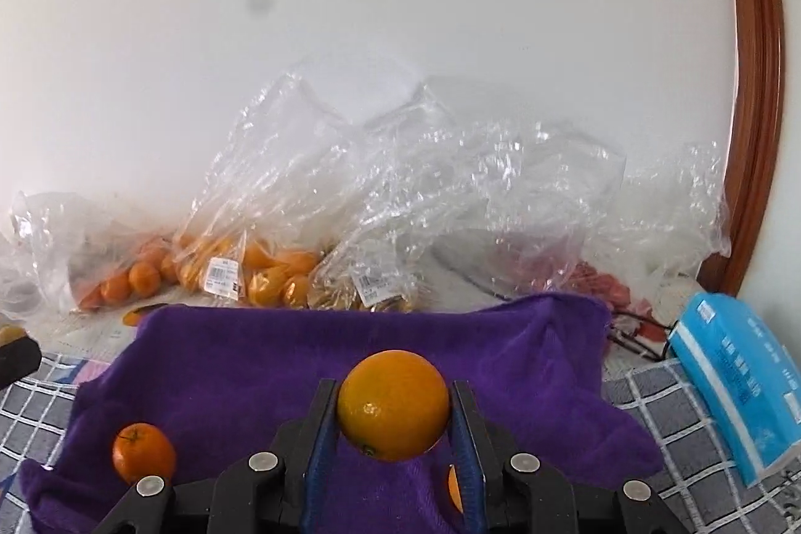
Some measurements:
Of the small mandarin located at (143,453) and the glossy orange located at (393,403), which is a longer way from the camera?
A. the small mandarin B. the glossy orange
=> A
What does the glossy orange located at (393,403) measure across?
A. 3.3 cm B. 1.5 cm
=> A
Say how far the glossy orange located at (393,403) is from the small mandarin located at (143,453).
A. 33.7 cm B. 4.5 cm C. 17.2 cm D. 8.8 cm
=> C
